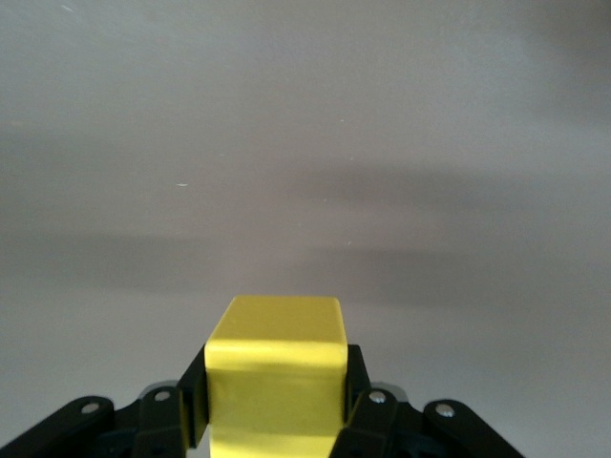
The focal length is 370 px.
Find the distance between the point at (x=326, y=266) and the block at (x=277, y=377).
~8.4 inches
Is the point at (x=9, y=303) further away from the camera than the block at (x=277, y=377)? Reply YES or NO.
YES
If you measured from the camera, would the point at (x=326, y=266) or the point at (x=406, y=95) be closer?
the point at (x=406, y=95)
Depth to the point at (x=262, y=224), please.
~12.8 inches
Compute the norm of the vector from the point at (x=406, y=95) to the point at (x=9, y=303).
~15.7 inches
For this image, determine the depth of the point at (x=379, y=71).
~11.3 inches
